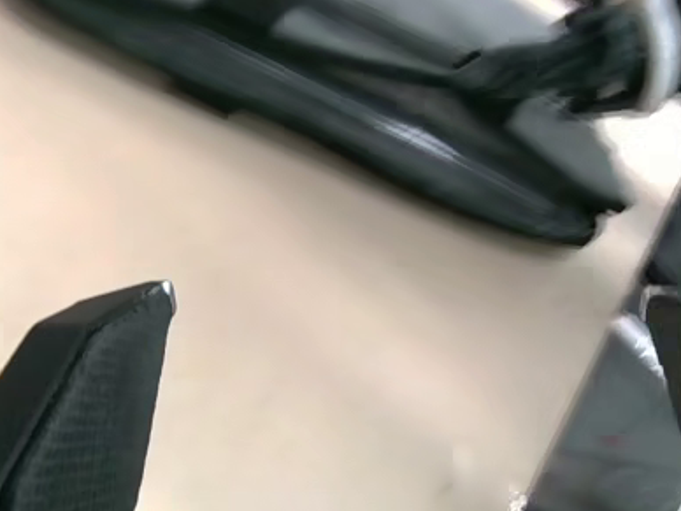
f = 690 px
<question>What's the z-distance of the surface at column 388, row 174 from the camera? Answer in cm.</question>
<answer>Around 36.9 centimeters.</answer>
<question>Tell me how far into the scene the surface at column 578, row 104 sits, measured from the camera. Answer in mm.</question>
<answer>It's roughly 400 millimeters from the lens.</answer>
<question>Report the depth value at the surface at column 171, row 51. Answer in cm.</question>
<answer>Close to 34.3 centimeters.</answer>
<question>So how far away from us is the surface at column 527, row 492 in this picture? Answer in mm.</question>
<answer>Looks like 273 millimeters.</answer>
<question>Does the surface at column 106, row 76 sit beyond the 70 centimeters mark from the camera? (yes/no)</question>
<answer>No.</answer>
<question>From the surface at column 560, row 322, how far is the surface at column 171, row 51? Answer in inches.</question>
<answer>Approximately 9.4 inches.</answer>
